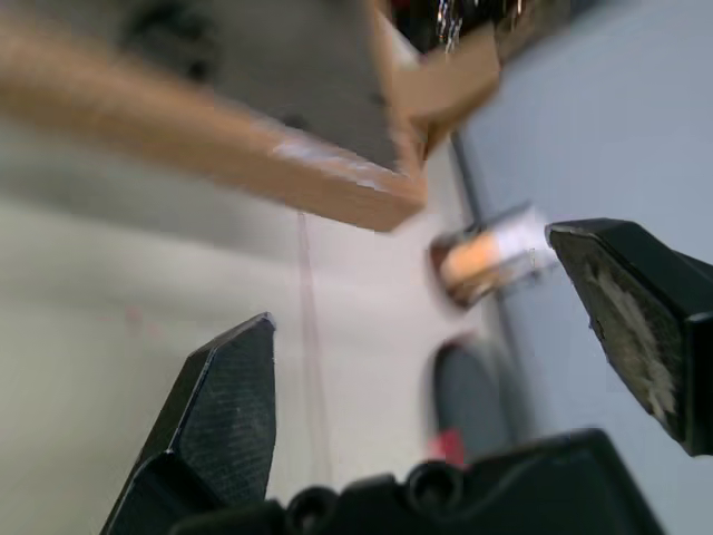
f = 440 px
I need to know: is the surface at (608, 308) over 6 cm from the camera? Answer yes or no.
Yes.
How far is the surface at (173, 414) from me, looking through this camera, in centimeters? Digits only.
7.5
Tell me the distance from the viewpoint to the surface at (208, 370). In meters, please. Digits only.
0.082
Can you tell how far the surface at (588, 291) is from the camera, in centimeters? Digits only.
8.8
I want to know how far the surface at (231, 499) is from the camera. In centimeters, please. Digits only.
7.2
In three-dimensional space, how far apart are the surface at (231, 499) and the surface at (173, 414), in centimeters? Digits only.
1.7
